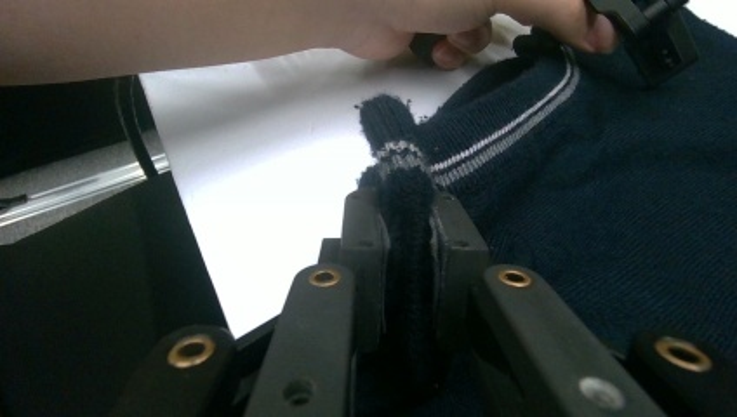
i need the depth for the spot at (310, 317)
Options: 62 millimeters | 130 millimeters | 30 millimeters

62 millimeters

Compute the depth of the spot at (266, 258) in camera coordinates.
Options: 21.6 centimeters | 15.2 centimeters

15.2 centimeters

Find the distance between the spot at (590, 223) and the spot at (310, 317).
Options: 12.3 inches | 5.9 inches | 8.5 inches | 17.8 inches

5.9 inches

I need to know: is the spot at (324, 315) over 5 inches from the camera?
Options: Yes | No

No

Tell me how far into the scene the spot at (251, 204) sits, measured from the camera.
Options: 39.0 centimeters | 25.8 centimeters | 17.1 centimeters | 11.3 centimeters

17.1 centimeters

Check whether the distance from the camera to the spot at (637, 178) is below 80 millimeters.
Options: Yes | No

No

